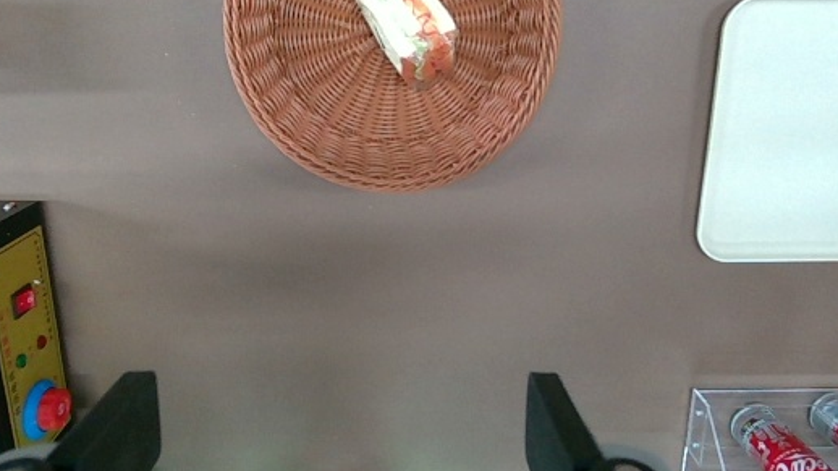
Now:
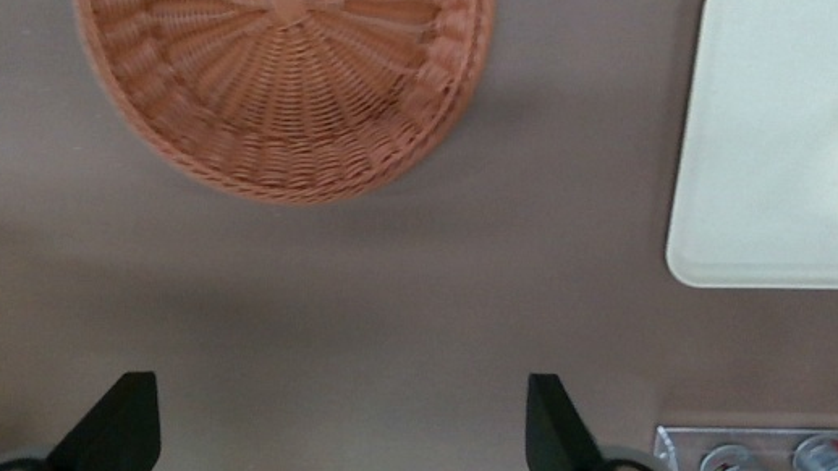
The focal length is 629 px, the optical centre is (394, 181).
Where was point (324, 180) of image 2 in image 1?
[420, 172]
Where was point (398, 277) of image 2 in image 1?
[472, 259]
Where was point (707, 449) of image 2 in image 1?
[736, 408]
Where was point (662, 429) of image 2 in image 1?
[697, 391]
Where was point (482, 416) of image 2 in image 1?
hidden
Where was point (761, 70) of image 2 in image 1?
[769, 80]
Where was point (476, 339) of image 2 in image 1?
[537, 313]
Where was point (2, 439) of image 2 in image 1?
hidden
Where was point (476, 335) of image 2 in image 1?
[537, 310]
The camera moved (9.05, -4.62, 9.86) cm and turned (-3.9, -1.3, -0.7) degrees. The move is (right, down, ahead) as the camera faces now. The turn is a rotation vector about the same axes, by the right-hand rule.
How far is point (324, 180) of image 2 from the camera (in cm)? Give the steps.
Same point in image 1: (420, 172)
Lens distortion: small
With the camera's turn undone = (420, 172) rotated by (3.9, 1.3, 0.7) degrees = (435, 129)
Shift in x = 435 - 324 = 111 px
Pixels from centre = 435 - 394 = 41 px
Depth = (focal length * move right - pixels from centre * move ahead) / shift = (629 * 9.05 - 41 * 9.86) / 111 = (5692.45 - 404.26) / 111 = 5288.19 / 111 = 47.6 cm
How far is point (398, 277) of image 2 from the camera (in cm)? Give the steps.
Same point in image 1: (472, 259)
Lens distortion: small
With the camera's turn undone = (472, 259) rotated by (3.9, 1.3, 0.7) degrees = (485, 217)
Shift in x = 485 - 398 = 87 px
Pixels from centre = 485 - 394 = 91 px
Depth = (focal length * move right - pixels from centre * move ahead) / shift = (629 * 9.05 - 91 * 9.86) / 87 = (5692.45 - 897.26) / 87 = 4795.19 / 87 = 55.1 cm
